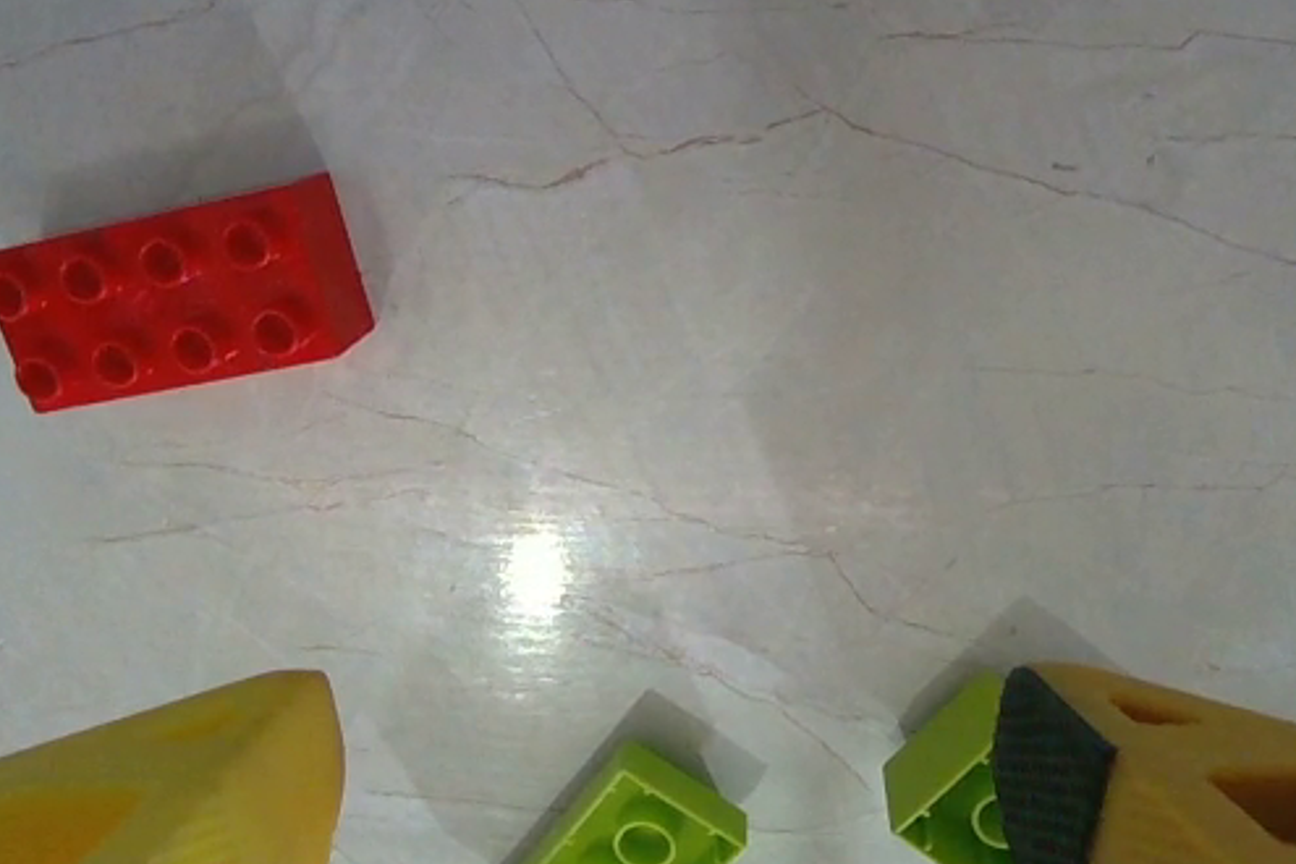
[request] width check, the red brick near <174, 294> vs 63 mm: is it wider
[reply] Nope.
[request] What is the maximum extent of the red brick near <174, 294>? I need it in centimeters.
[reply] 6.6 cm.
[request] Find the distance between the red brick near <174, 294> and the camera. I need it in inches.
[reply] 7.2 in.
